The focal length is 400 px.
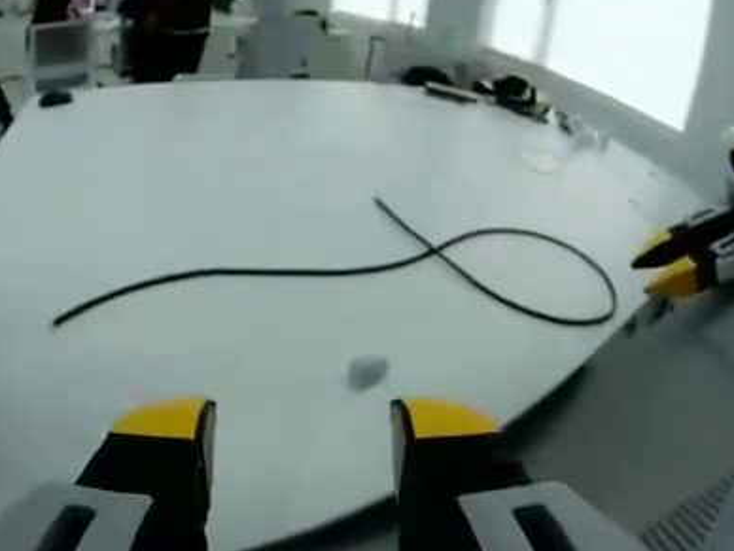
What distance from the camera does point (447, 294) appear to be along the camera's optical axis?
466mm

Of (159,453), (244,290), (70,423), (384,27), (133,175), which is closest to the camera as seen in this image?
(159,453)

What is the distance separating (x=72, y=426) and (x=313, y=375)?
0.205 m

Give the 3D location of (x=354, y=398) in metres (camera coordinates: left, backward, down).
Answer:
(0.008, -0.330, 0.105)

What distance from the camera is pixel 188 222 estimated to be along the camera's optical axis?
18.45 inches

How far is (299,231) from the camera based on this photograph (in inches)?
19.95

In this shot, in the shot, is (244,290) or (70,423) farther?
(244,290)

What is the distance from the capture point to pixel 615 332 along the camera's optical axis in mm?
469

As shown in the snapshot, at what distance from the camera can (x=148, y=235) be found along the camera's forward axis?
1.411 ft

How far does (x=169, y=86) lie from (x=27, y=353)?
3.147ft

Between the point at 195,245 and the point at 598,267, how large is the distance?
608mm

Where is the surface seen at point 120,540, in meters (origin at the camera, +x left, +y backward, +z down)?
(0.038, -0.048, 0.048)

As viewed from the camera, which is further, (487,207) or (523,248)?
(487,207)

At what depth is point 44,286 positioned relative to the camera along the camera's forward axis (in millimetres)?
320

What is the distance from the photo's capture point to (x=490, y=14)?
93.63 inches

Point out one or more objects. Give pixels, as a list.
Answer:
- small pale cable gland [366, 372]

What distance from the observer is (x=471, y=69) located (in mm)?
1858

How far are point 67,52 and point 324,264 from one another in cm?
240.6
